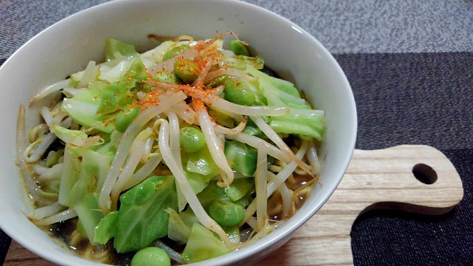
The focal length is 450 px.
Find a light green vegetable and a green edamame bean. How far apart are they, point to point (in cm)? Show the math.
Light green vegetable: pixel (144, 213), depth ≈ 19.4 cm
Green edamame bean: pixel (226, 212), depth ≈ 19.5 cm
Offset in the image plane ≈ 3.5 cm
Depth offset = 19.5 − 19.4 = 0.1 cm
Distance = √(offset in the image plane² + depth offset²) = √(3.5² + 0.1²) = 3.5 cm
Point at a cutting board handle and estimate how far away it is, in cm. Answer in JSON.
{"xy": [403, 181], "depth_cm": 26.6}
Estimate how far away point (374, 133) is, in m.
0.311
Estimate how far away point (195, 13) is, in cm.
26.3
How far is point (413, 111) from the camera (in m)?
0.328
